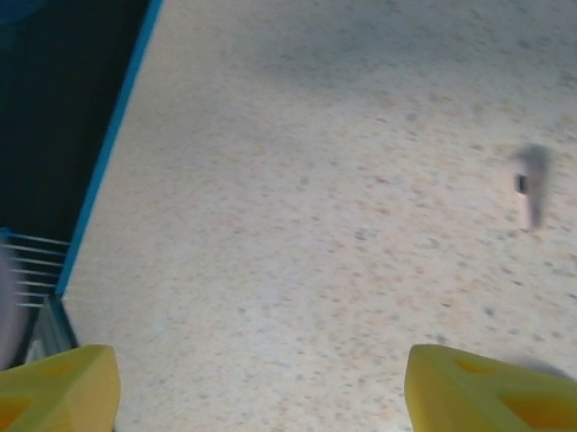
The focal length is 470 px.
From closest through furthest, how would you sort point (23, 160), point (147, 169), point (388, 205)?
point (388, 205) → point (147, 169) → point (23, 160)

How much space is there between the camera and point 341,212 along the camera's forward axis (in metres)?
0.285

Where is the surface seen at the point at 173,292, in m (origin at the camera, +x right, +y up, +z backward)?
(-0.104, -0.069, -0.415)

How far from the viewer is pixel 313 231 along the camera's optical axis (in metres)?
0.299

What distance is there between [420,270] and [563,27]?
0.418ft

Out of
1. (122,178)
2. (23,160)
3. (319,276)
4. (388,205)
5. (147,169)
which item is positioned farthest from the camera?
(23,160)

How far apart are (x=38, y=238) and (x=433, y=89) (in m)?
0.631

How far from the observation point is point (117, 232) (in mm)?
544

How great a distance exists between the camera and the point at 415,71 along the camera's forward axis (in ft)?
0.868

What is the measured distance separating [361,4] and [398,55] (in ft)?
0.193

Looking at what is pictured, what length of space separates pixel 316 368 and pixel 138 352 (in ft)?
0.776

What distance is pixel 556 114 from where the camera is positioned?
0.671 ft

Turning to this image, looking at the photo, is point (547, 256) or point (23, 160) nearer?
point (547, 256)

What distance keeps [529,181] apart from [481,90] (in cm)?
5.9

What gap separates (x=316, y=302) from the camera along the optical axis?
28.6 centimetres

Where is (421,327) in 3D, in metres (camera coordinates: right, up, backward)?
(0.064, -0.054, -0.232)

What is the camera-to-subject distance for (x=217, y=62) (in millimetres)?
442

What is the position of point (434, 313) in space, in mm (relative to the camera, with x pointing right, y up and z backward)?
(69, -46, -229)

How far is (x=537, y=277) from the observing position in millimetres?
198

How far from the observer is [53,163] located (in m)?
0.653

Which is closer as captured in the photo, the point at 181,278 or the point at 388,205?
the point at 388,205

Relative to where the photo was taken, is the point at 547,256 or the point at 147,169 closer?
the point at 547,256

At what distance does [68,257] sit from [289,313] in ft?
1.739
